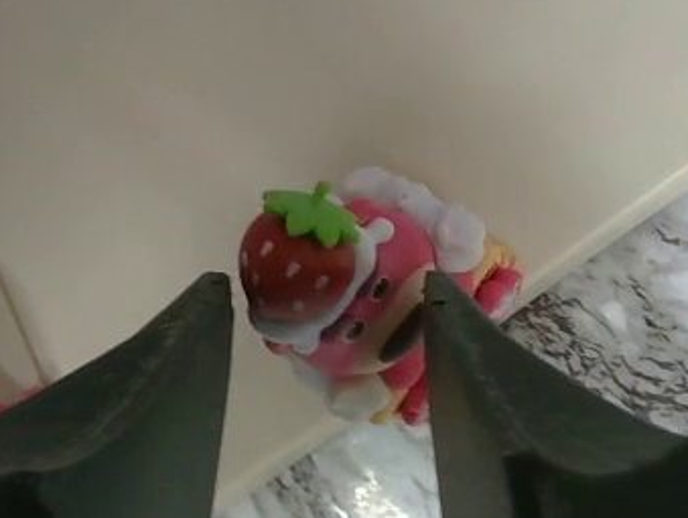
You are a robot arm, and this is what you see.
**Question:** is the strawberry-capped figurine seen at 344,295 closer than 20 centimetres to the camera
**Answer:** Yes

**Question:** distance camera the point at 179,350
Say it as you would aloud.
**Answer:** Eleven centimetres

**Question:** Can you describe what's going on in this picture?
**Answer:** A small pink cartoon-animal figurine wearing a strawberry-shaped hat with a green leafy top sits between two dark gripper fingers. Behind it is a plain cream-coloured surface, and a marbled grey and white surface shows along the lower right.

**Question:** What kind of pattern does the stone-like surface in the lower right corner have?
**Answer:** Grey and dark marbled veining

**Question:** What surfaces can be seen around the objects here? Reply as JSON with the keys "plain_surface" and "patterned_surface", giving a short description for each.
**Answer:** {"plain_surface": "smooth cream or beige", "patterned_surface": "white and grey with dark marbling"}

